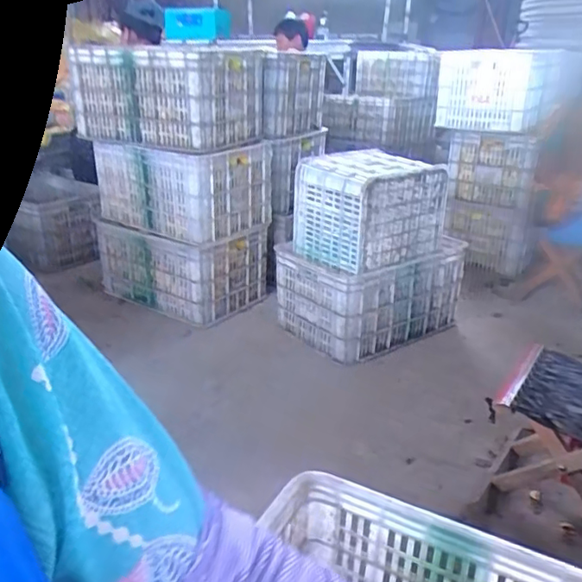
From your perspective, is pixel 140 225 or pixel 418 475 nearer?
pixel 418 475

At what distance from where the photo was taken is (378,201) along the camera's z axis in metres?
1.45

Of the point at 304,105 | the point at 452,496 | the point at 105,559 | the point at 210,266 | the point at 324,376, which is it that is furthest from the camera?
the point at 304,105

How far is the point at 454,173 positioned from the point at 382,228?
2.846 feet

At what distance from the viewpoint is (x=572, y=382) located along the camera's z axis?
1.10m

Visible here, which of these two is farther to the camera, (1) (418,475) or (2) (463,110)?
(2) (463,110)

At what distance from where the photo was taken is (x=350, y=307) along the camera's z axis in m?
1.55

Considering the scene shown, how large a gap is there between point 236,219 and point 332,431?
76.1 cm

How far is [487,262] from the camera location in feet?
7.20

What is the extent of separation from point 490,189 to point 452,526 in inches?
63.49

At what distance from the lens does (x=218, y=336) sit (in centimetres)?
172.3

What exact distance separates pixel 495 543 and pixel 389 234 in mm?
982

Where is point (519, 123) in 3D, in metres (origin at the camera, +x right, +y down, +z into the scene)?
(0.833, -0.609, 2.068)

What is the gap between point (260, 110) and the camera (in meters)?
1.83

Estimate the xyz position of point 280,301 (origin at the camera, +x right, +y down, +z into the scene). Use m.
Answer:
(-0.034, 0.034, 1.772)

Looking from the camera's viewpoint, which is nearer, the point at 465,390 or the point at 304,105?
the point at 465,390

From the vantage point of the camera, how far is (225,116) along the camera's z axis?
65.48 inches

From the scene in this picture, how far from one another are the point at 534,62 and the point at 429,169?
75.3cm

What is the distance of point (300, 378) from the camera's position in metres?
1.50

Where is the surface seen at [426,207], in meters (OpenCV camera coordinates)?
(0.387, -0.239, 1.623)

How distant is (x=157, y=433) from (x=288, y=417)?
1.11m

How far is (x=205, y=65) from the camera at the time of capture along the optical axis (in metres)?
1.55

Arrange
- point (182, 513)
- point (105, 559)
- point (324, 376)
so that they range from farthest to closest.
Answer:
point (324, 376), point (182, 513), point (105, 559)
